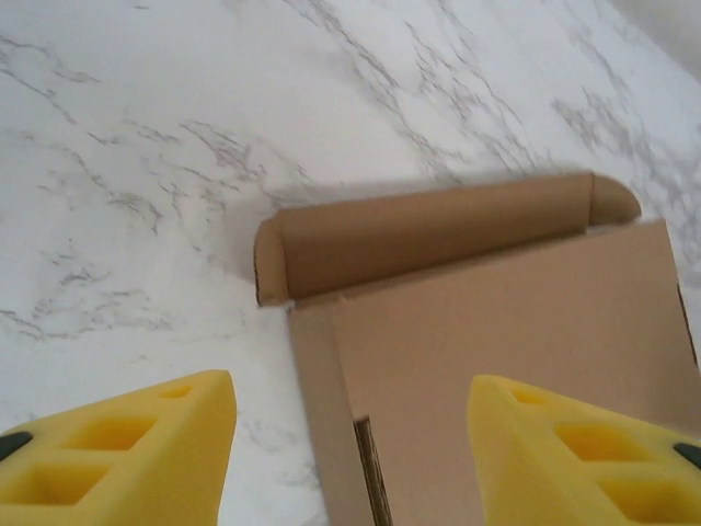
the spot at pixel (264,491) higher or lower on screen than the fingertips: Lower.
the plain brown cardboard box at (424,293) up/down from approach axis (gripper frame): 0.042m down.
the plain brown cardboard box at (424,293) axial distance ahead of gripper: 0.104m.
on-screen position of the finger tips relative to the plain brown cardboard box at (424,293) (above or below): Below.
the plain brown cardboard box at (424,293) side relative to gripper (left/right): Right.
